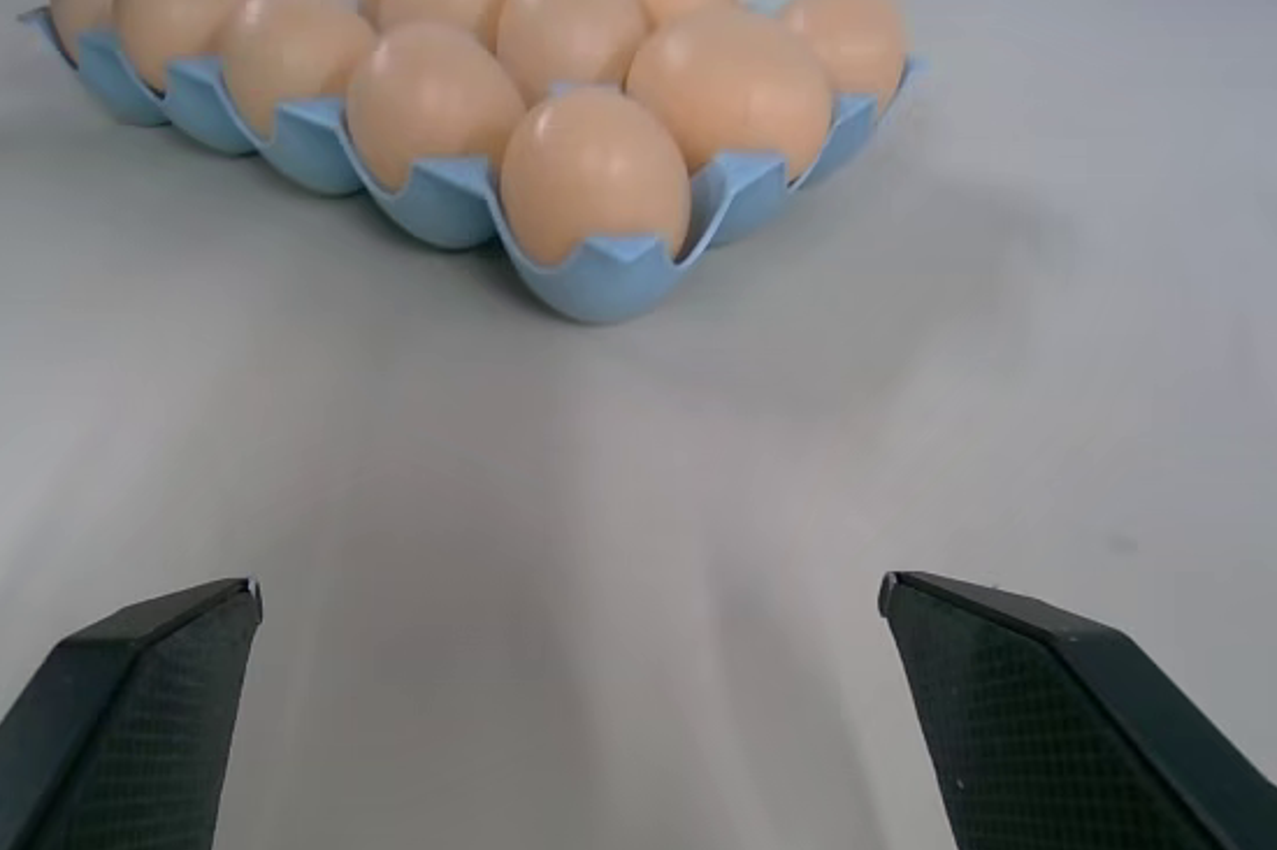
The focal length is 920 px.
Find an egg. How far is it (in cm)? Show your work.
Position in the image: (433, 94)
Edge pixels: (346, 120), (511, 81)
Size in pixels = sqrt((511 - 346)**2 + (120 - 81)**2) = 170 px
True size ~ 3.9 cm
Distance = focal length * true size / size in pixels = 920 * 3.9 / 170 = 21.1 cm
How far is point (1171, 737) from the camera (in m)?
0.064
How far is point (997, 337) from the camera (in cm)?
21.0
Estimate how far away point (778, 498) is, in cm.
17.2
